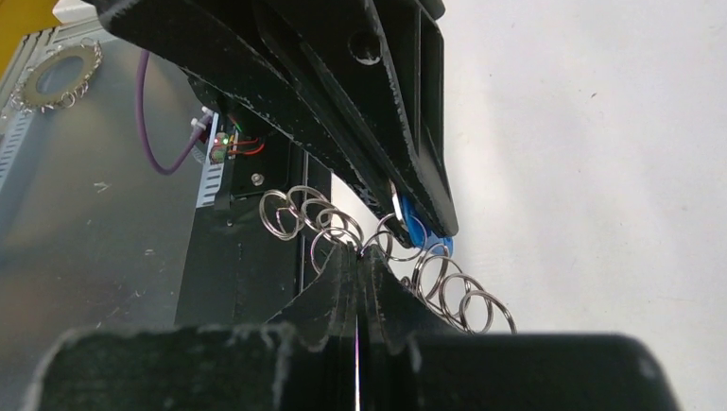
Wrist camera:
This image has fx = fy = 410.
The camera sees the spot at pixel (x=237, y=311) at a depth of 393 millimetres.
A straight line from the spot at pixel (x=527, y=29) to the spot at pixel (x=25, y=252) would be 664 millimetres long.
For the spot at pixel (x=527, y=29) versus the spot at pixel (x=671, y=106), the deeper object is the spot at pixel (x=527, y=29).
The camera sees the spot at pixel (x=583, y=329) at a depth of 312 millimetres.
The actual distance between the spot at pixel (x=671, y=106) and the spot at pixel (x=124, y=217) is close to 595 millimetres.
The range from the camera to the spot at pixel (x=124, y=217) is 489 millimetres.
